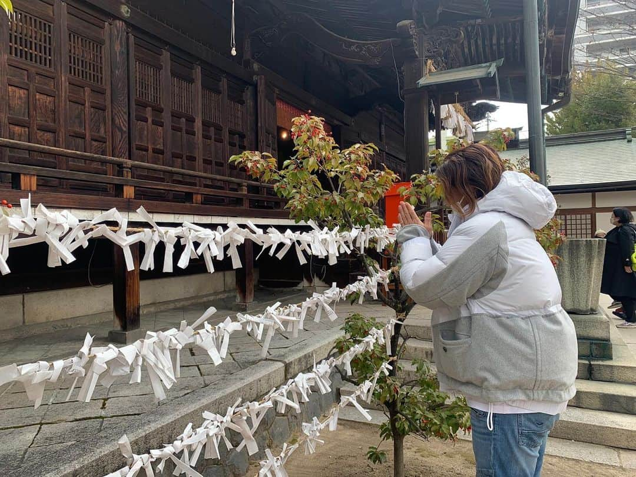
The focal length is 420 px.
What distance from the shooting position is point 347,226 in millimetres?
3365

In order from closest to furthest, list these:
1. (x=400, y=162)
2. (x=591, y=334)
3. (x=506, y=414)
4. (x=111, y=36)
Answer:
(x=506, y=414)
(x=591, y=334)
(x=111, y=36)
(x=400, y=162)

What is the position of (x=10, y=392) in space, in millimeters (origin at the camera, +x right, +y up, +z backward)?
(-2596, -1297, -3561)

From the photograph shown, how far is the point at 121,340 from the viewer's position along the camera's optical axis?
5027 millimetres

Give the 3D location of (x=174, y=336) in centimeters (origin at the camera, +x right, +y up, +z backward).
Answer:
(-66, -45, -195)

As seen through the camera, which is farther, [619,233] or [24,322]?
[619,233]

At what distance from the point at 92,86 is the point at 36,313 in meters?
3.14

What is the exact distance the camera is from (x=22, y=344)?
194 inches

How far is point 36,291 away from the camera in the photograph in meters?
5.63

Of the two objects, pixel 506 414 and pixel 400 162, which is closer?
pixel 506 414

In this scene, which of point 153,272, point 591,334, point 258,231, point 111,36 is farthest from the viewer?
point 153,272

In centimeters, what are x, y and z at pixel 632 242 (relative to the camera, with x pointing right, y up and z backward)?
(546, -6, -732)

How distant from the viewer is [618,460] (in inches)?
149

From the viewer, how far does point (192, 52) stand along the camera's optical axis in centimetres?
718

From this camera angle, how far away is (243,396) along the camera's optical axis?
11.2 feet

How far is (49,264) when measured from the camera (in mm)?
1494

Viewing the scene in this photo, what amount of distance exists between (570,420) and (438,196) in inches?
111

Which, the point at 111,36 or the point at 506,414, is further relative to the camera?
the point at 111,36

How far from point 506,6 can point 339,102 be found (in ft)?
18.2

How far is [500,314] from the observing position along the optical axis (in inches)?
68.7

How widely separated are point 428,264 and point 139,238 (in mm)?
1251

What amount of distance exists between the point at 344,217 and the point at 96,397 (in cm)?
242

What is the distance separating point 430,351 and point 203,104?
18.5 ft
